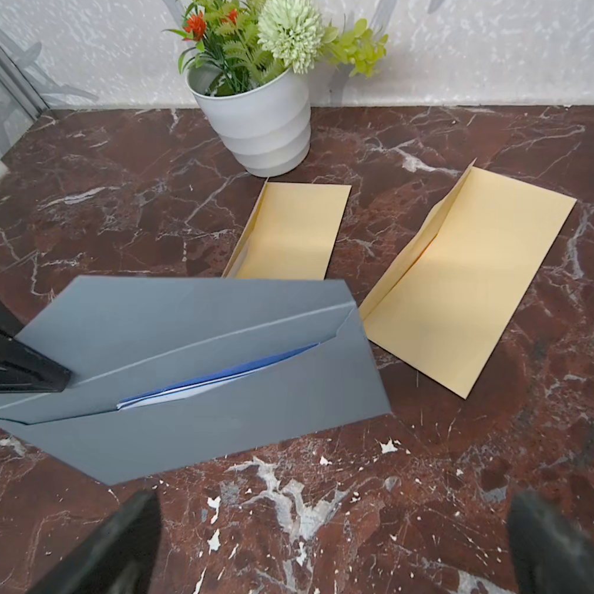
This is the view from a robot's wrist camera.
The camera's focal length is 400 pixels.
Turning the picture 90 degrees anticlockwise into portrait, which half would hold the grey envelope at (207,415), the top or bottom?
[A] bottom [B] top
[A]
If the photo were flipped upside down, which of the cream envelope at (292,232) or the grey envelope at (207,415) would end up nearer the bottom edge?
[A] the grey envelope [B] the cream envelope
[B]
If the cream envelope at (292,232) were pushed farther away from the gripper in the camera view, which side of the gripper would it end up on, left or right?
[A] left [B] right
[A]
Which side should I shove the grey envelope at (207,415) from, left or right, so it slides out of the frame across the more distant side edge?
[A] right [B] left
[B]
